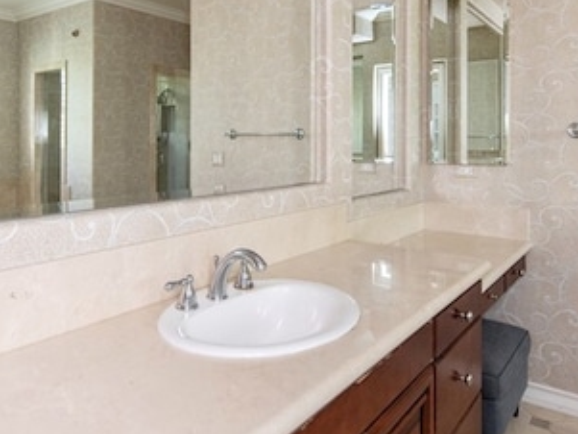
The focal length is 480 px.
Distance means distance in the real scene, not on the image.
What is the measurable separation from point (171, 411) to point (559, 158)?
2009 millimetres

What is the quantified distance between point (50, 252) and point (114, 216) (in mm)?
152

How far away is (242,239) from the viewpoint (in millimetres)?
1391

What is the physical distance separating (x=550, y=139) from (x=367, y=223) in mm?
927

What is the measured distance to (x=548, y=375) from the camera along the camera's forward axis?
2317 mm

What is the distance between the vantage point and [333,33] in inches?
64.7

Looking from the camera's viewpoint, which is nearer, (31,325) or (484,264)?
(31,325)

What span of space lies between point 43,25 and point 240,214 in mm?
693

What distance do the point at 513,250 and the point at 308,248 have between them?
95cm

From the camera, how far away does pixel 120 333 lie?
992 millimetres

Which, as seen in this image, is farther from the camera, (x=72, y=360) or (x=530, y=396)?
(x=530, y=396)

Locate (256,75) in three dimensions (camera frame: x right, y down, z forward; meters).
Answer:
(-0.11, -0.47, 1.51)

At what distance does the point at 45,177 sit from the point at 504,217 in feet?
6.54

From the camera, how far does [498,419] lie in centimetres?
182

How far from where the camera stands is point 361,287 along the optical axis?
4.29ft

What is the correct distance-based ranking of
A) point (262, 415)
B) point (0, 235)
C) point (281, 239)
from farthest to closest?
point (281, 239) > point (0, 235) > point (262, 415)

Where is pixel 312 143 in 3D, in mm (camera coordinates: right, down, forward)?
(82, -276, 1693)

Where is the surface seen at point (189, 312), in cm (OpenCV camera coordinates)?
(-22, 20, 110)

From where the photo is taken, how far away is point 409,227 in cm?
235

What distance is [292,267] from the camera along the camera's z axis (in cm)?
148

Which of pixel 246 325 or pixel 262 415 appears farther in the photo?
pixel 246 325

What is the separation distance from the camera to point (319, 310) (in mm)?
1248

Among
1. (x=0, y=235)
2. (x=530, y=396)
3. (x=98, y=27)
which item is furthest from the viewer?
(x=530, y=396)
